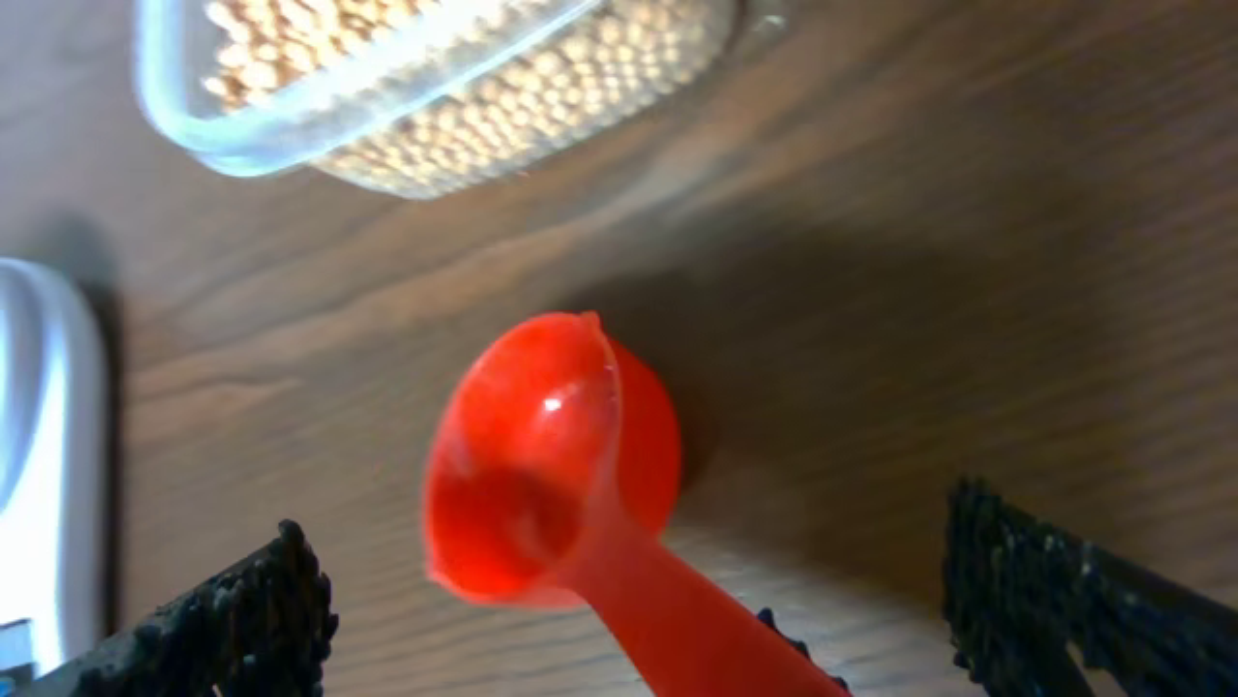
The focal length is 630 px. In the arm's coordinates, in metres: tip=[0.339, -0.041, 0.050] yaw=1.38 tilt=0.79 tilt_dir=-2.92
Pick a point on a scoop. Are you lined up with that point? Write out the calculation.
Scoop: pixel (552, 477)
Going straight down, the gripper lands at: (710, 558)
Offset right in the picture ~ -0.039 m
Offset up in the picture ~ 0.019 m
Picture right, in the arm's axes = (cos(yaw), sin(yaw)) = (cos(1.38), sin(1.38)) = (0.190, 0.982)
Picture up, in the arm's axes = (-sin(yaw), cos(yaw)) = (-0.982, 0.190)
Move = offset right * picture right + offset up * picture up = -0.039 * (0.190, 0.982) + 0.019 * (-0.982, 0.190) = (-0.026, -0.035) m
Goal = tip + move = (0.339, -0.041) + (-0.026, -0.035) = (0.313, -0.076) m
Distance to move = sqrt((-0.026)**2 + (-0.035)**2) = 0.044 m
Lined up (within 0.02 m)? 0.044 >= 0.02, so no
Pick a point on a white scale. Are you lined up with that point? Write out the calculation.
White scale: pixel (53, 541)
Going straight down, the gripper lands at: (710, 558)
Offset right in the picture ~ -0.232 m
Offset up in the picture ~ 0.000 m
Picture right, in the arm's axes = (cos(yaw), sin(yaw)) = (cos(1.38), sin(1.38)) = (0.190, 0.982)
Picture up, in the arm's axes = (-sin(yaw), cos(yaw)) = (-0.982, 0.190)
Move = offset right * picture right + offset up * picture up = -0.232 * (0.190, 0.982) + 0.000 * (-0.982, 0.190) = (-0.044, -0.228) m
Goal = tip + move = (0.339, -0.041) + (-0.044, -0.228) = (0.295, -0.269) m
Distance to move = sqrt((-0.044)**2 + (-0.228)**2) = 0.232 m
Lined up (within 0.02 m)? 0.232 >= 0.02, so no
